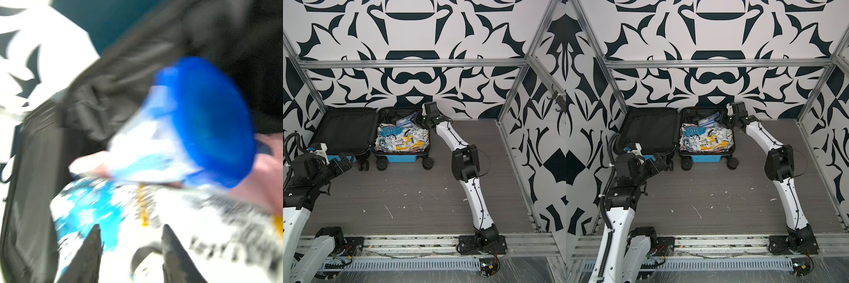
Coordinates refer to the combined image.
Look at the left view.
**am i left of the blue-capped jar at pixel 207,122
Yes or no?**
yes

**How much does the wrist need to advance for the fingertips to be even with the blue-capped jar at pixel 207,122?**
Something like 34 millimeters.

